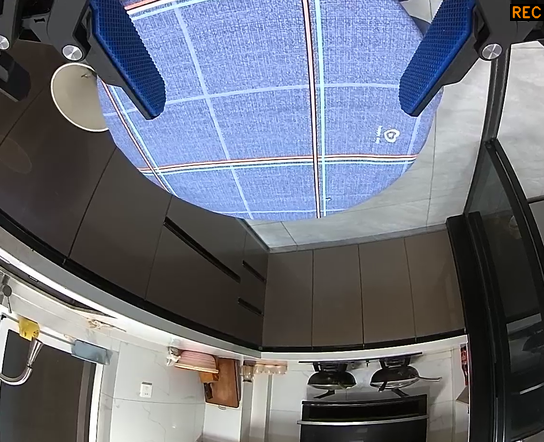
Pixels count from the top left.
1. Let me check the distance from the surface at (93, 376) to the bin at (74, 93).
58 inches
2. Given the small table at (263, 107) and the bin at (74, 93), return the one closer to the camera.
the small table
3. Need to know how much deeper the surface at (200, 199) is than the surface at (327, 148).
6 inches
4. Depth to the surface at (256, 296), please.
71 inches
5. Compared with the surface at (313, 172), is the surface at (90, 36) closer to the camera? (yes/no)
yes
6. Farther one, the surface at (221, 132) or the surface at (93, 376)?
the surface at (93, 376)
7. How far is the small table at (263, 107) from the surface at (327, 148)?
5 inches
